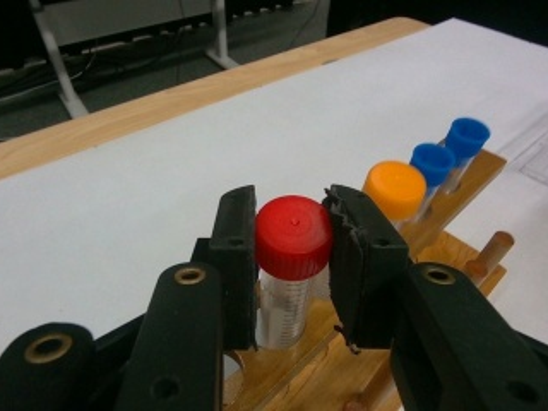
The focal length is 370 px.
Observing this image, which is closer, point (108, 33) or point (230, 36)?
point (108, 33)

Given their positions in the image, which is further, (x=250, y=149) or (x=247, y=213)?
(x=250, y=149)

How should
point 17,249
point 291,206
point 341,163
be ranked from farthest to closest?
point 341,163 → point 17,249 → point 291,206

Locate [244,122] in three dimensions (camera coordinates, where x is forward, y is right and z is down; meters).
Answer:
(0.387, -0.032, -0.086)

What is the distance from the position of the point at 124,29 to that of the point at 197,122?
1.48 m

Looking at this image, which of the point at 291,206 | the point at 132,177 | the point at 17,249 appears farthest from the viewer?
the point at 132,177

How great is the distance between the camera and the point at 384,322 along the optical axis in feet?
0.26

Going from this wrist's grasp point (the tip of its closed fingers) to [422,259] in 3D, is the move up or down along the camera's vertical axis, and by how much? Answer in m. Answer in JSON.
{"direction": "down", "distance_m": 0.028}

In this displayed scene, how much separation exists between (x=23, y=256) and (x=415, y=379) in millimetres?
277

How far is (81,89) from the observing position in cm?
165.3

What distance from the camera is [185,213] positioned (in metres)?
0.29

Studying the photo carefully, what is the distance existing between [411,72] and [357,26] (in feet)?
3.78

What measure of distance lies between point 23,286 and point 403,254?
0.840 ft

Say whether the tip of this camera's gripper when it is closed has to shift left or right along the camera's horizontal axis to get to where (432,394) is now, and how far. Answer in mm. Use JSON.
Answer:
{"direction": "right", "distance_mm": 23}

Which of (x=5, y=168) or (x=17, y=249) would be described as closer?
(x=17, y=249)

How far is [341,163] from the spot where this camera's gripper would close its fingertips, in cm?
24.1

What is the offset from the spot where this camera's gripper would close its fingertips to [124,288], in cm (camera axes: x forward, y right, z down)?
(12.7, -10.3, 4.7)

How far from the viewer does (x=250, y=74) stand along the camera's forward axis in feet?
1.67

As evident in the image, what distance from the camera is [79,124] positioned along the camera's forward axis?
0.41m

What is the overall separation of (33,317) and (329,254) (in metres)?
0.21

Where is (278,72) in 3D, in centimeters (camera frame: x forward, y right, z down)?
(51.4, 0.5, -18.3)

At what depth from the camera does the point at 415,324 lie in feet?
0.22

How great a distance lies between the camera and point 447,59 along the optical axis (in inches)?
20.11

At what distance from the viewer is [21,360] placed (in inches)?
2.10

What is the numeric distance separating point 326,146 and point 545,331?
21.8 centimetres

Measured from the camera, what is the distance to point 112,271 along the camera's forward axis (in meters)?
0.25

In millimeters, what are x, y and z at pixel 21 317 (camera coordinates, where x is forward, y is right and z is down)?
(223, -157, 70)
